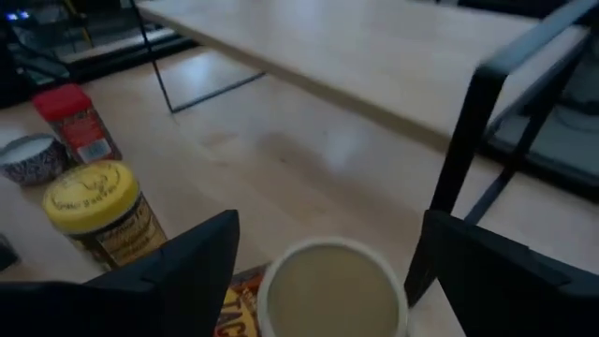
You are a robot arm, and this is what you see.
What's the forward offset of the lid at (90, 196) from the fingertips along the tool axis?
2.5 in
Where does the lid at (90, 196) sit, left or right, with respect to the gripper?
left
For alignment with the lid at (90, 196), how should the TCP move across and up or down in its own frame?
5.3 in left and 0.8 in down
